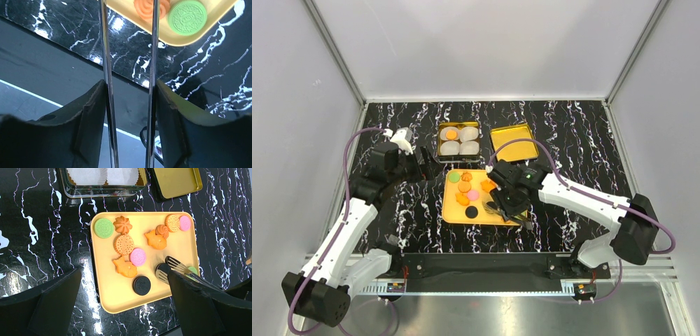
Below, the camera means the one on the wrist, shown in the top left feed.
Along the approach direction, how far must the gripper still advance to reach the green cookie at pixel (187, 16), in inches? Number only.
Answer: 3.7
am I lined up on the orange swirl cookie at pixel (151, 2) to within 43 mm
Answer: yes
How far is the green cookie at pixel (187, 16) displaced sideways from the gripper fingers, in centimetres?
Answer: right by 6.7
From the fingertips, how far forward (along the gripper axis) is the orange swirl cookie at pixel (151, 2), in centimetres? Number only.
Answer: 9.6
